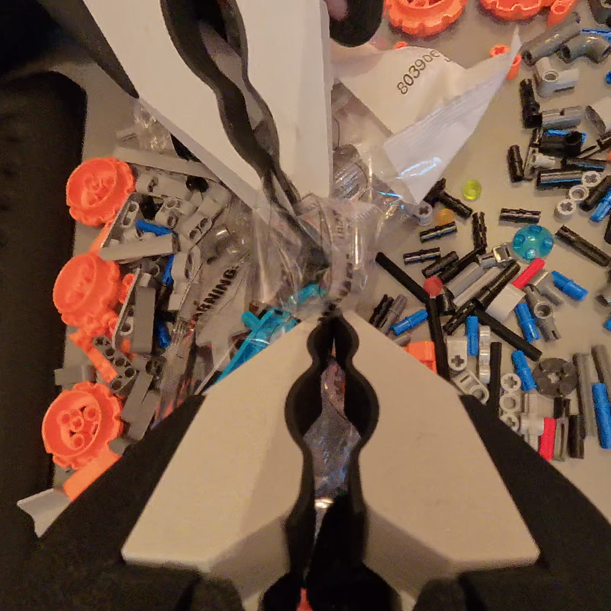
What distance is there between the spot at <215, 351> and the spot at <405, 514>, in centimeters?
15.2 centimeters.
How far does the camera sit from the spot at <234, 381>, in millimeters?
98 millimeters.
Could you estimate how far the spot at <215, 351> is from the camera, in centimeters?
20.6 centimeters.
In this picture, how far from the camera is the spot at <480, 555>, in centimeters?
5.9 centimeters.
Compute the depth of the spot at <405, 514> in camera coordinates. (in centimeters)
6.5 centimeters.
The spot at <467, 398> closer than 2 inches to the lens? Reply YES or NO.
NO.
